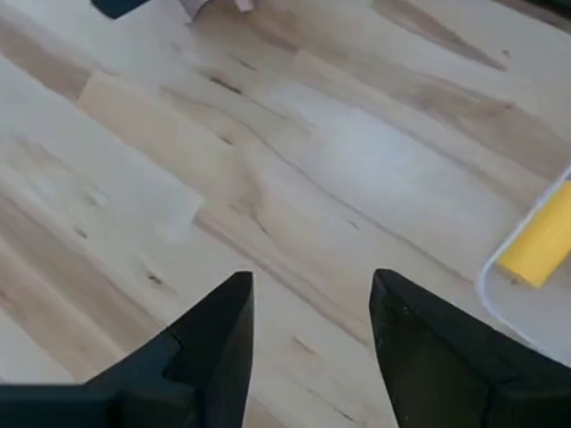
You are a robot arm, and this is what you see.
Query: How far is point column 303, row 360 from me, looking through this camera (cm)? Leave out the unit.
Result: 31.7
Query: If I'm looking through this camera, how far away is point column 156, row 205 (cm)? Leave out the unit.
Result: 35.8
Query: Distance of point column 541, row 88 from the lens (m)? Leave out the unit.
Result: 0.302
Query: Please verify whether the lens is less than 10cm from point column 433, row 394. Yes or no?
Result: Yes
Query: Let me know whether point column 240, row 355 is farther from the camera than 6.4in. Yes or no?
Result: No
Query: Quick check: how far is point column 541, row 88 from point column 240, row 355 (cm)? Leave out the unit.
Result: 29.7
